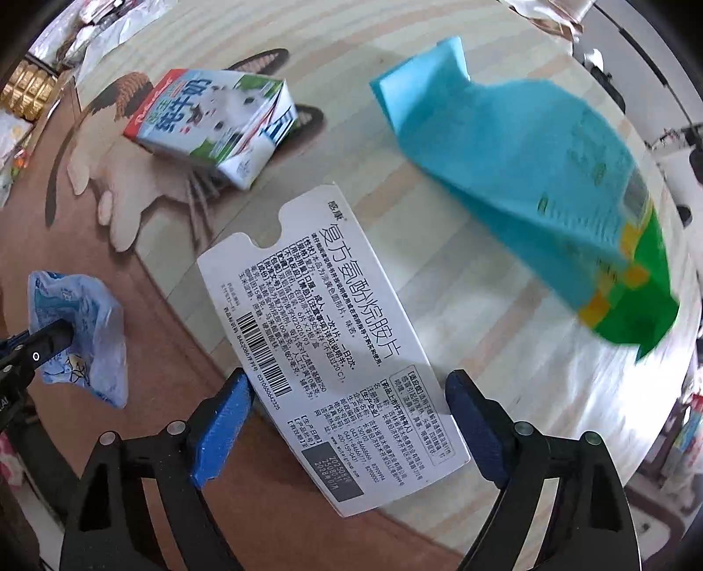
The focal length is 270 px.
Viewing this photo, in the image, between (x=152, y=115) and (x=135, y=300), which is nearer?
(x=152, y=115)

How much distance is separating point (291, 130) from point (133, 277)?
0.386ft

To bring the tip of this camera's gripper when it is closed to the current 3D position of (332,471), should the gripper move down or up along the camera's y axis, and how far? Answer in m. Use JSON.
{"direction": "down", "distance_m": 0.038}

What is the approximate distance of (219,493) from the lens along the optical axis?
0.382 ft

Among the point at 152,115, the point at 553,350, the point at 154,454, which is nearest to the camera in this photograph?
the point at 154,454

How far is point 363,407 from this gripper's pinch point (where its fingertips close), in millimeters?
31

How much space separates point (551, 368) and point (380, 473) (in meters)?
0.10

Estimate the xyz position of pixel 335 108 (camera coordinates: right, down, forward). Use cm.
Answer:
(-0.7, -9.5, 11.2)

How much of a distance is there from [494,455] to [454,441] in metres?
0.04

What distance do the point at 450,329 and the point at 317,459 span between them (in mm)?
81

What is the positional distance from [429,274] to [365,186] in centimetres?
4.8

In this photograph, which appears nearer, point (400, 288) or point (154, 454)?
point (154, 454)

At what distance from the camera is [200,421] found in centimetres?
7.1

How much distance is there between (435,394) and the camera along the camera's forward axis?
100 mm

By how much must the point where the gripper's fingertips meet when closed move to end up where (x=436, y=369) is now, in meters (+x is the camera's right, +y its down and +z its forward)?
(0.039, -0.003, -0.014)

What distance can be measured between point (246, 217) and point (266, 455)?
0.386 feet

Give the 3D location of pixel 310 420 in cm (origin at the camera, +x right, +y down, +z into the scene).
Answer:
(-1.5, 4.9, 9.9)

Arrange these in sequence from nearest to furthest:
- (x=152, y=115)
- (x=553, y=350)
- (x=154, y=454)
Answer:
(x=154, y=454)
(x=152, y=115)
(x=553, y=350)

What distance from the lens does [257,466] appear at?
11.7cm

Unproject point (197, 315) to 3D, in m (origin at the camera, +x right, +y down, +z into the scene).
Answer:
(-0.073, 0.009, 0.116)

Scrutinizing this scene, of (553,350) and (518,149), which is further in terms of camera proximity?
(553,350)

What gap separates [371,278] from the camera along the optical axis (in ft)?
0.33

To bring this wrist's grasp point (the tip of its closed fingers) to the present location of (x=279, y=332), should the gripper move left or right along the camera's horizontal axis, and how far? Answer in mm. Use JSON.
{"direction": "left", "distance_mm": 28}

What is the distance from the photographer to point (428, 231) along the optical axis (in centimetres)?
11.3

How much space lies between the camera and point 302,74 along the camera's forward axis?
112 millimetres

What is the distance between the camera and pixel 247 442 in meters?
0.12

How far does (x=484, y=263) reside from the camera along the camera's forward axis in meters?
0.11
